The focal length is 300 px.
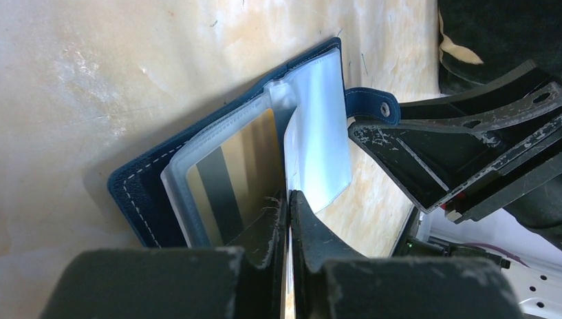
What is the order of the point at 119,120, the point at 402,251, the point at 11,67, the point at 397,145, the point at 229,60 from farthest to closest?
the point at 402,251
the point at 397,145
the point at 229,60
the point at 119,120
the point at 11,67

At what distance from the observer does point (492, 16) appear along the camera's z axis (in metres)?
0.353

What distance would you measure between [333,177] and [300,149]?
0.048 m

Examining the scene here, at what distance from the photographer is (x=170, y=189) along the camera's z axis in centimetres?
10.4

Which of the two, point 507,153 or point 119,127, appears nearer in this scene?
point 119,127

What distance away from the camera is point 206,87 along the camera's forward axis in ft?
0.383

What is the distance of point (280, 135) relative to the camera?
15.7cm

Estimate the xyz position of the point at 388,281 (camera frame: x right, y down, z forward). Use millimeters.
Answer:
(11, 13, 31)

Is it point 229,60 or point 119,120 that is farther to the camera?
point 229,60

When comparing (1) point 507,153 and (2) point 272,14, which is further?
(1) point 507,153

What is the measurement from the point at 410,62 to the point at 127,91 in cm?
34.2

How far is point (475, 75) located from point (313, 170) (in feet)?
1.257

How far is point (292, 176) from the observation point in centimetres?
16.3

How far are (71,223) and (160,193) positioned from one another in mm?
27

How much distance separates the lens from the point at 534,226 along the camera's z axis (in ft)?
0.612

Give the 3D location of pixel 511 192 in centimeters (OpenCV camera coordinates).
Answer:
(13.5, 1.9, 16.9)

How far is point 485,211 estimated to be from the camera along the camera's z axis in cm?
18.2

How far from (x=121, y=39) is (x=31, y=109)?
30 millimetres

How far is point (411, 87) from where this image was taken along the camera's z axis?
38.0 centimetres

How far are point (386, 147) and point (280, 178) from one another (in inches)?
3.52

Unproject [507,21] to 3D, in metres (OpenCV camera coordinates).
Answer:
(0.274, -0.166, 0.347)

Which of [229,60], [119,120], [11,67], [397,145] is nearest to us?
[11,67]

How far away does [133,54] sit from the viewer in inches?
3.61
